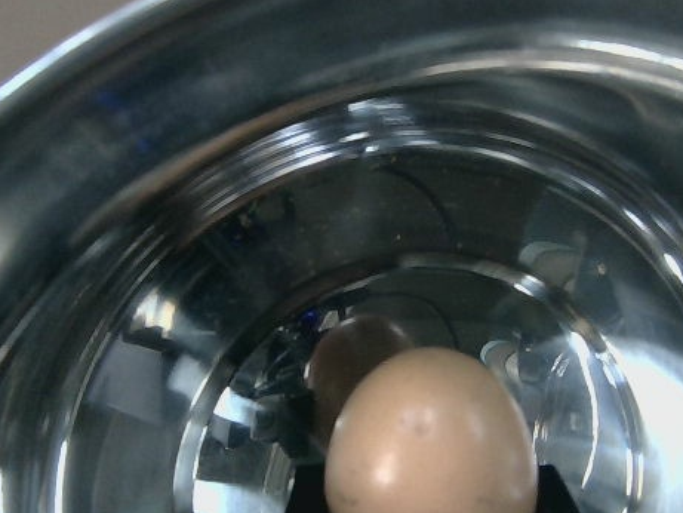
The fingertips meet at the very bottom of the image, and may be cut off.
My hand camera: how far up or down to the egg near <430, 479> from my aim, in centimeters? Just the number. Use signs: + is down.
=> -2.2
